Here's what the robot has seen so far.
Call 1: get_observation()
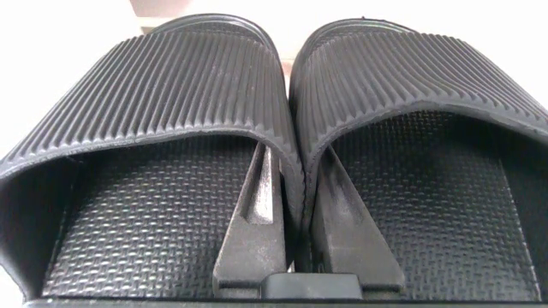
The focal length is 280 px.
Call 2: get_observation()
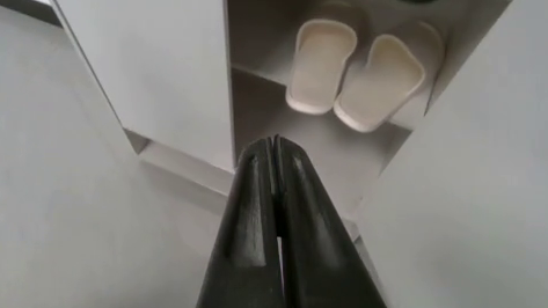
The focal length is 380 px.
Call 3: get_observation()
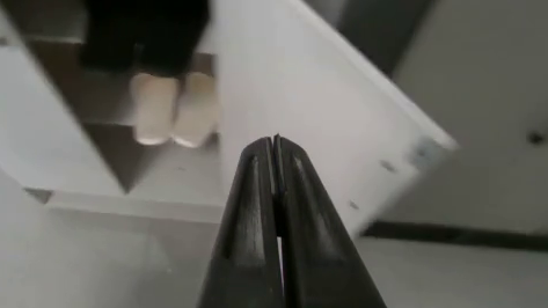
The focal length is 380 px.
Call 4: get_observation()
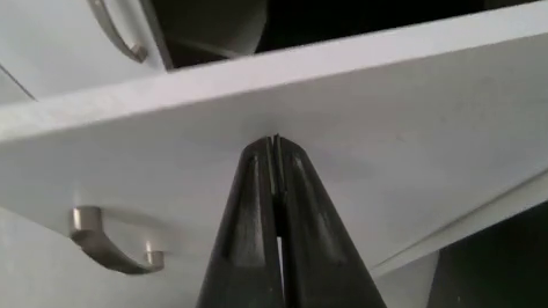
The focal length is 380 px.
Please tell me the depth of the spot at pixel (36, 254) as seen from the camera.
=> 0.92 m
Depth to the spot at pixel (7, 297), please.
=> 0.88 m
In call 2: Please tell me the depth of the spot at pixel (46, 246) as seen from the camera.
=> 0.88 m
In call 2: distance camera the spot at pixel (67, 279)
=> 0.84 m
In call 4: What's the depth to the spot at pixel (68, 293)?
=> 0.88 m
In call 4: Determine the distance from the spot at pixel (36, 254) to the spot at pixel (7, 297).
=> 0.12 m
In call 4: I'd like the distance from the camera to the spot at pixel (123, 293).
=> 0.87 m
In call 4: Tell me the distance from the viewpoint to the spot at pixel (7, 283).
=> 0.89 m
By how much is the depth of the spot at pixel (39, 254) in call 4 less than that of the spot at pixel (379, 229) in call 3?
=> 0.16 m
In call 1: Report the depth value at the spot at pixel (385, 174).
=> 0.13 m
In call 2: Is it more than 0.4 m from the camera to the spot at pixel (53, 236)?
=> Yes
